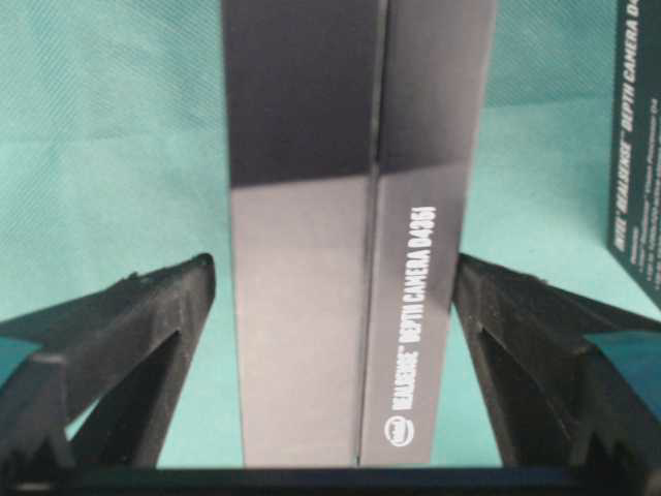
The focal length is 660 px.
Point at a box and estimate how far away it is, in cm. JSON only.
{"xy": [354, 95], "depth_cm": 12.8}
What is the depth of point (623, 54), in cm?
22.4
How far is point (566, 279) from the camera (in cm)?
27.7
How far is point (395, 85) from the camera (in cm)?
12.8
